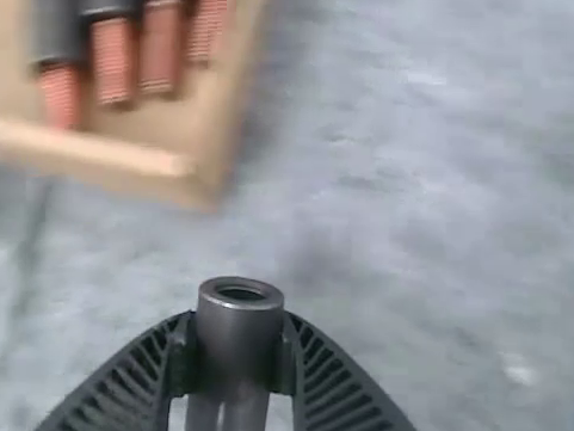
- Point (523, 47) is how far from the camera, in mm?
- 178 mm
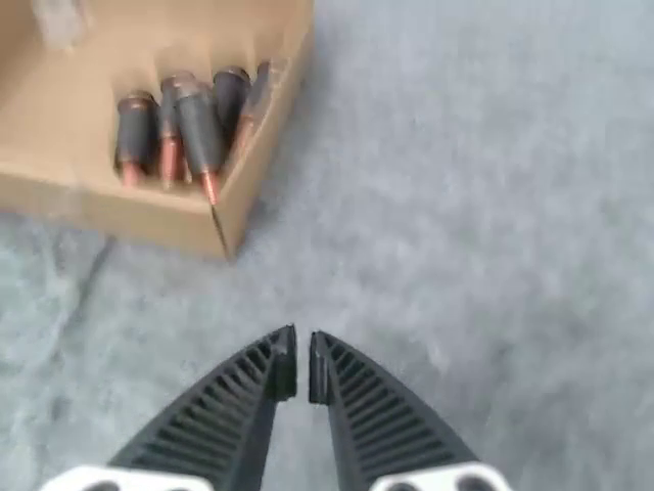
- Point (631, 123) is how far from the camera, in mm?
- 281 mm
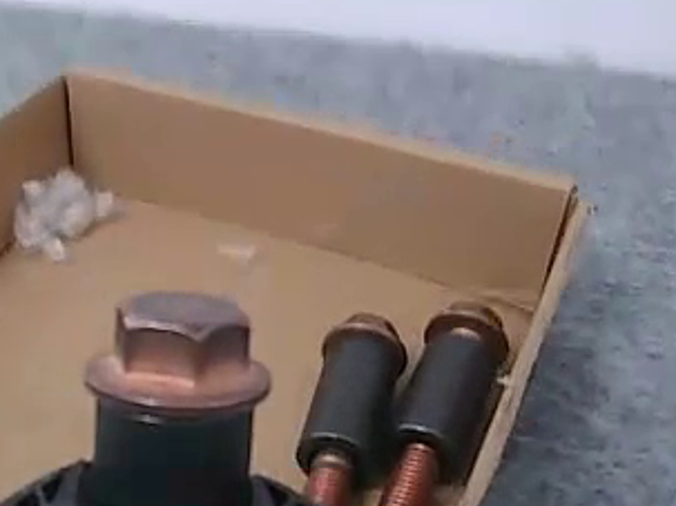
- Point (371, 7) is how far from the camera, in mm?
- 438 mm
